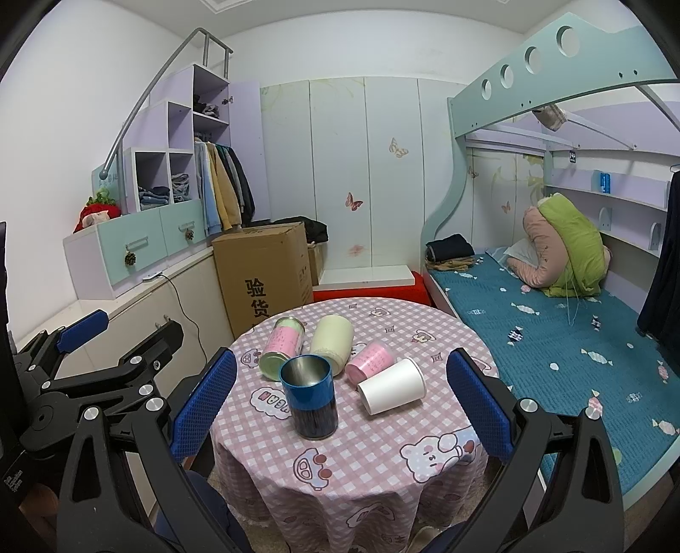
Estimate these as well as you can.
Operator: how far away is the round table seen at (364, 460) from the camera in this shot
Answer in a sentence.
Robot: The depth is 28.1 cm.
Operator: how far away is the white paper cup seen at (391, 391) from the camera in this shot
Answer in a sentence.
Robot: The depth is 34.5 cm.
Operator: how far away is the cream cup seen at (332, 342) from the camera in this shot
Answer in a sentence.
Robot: The depth is 44.9 cm.
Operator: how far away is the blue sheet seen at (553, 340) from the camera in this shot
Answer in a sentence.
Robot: The depth is 80.7 cm.
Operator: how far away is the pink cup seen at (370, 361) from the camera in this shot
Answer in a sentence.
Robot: The depth is 40.8 cm.
